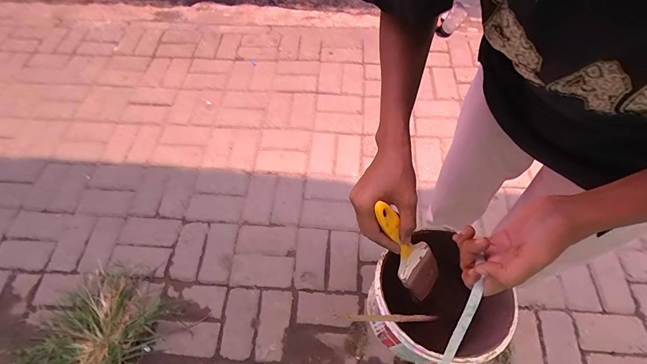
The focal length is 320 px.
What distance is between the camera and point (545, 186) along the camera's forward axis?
0.577m

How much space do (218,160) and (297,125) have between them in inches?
14.47

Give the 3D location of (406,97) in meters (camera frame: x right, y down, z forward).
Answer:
(0.104, -0.105, 0.404)

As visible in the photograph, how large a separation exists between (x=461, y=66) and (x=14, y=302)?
80.88 inches

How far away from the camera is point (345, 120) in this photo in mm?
1436

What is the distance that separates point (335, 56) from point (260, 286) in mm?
1188

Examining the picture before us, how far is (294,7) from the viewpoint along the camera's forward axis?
1982mm

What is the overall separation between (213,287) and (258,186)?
0.397 m

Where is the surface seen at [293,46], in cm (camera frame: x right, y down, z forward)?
(-15.8, -71.9, 171.9)

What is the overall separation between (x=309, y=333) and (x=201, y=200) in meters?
0.629

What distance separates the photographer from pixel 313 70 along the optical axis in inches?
63.03

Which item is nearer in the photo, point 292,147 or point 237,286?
point 237,286

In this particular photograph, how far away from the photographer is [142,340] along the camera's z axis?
97.4 cm

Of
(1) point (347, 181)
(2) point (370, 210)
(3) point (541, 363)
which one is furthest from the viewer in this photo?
(1) point (347, 181)

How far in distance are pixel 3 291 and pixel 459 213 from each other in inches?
59.11

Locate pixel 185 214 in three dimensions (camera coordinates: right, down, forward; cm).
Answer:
(-50.8, 12.1, 119.2)

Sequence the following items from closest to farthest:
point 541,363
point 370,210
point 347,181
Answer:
point 370,210
point 541,363
point 347,181

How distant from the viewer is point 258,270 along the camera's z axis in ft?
3.588

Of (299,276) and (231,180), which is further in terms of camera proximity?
(231,180)

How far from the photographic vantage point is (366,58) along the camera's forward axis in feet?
5.491

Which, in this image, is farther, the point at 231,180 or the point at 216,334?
the point at 231,180

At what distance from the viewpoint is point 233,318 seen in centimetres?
102.5

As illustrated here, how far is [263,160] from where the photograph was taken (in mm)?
1313
